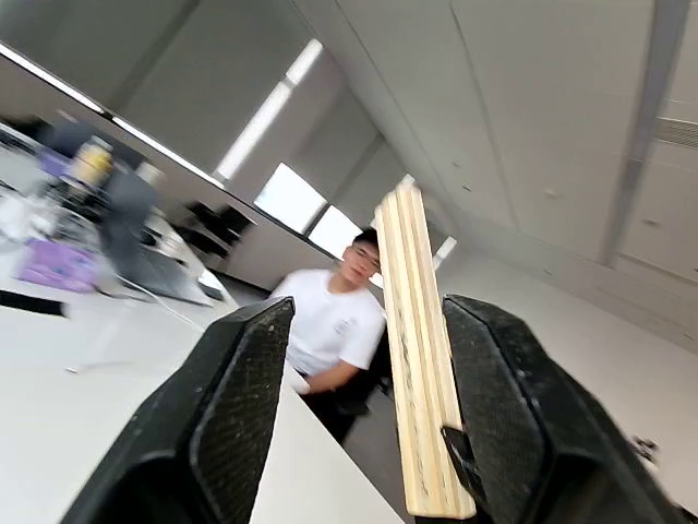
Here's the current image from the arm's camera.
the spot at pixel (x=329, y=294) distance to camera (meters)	1.196
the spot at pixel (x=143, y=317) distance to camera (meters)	0.711
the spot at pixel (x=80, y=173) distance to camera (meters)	1.109
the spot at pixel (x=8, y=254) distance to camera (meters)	0.601
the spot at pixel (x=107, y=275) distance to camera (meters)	0.773
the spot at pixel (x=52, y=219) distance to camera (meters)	0.690
